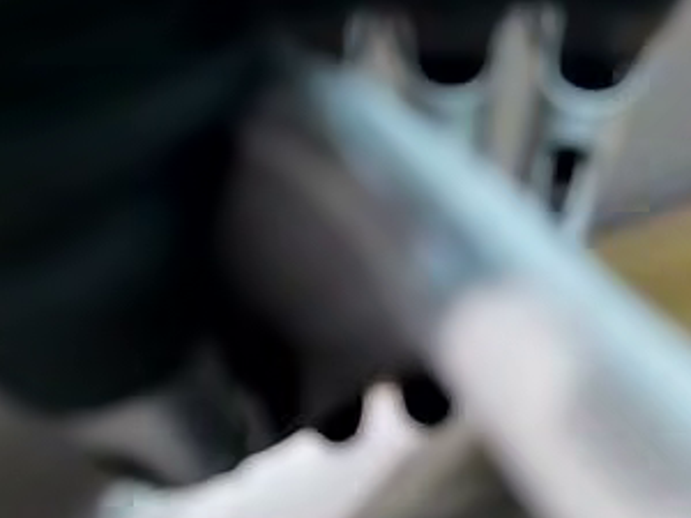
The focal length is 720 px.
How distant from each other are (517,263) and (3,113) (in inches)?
1.84

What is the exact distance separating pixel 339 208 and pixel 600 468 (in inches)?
1.51

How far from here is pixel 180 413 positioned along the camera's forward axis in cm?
9.0

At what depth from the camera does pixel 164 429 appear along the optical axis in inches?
3.57

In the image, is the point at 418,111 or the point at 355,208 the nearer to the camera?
the point at 355,208

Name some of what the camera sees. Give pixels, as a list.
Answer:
- held slipper (671, 438)

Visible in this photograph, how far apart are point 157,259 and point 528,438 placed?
42mm

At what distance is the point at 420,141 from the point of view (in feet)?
0.269

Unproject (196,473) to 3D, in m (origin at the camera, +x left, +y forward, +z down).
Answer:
(0.020, 0.098, 0.029)

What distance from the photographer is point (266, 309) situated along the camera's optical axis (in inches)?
3.71

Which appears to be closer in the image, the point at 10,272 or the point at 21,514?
the point at 10,272

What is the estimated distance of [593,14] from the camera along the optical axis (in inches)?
3.41

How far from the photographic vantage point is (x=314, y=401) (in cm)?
9.8

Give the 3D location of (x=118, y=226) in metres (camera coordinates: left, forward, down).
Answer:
(0.022, 0.073, -0.003)

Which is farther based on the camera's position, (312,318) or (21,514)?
(21,514)

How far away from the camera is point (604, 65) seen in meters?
0.107

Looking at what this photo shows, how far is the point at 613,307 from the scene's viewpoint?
0.070m
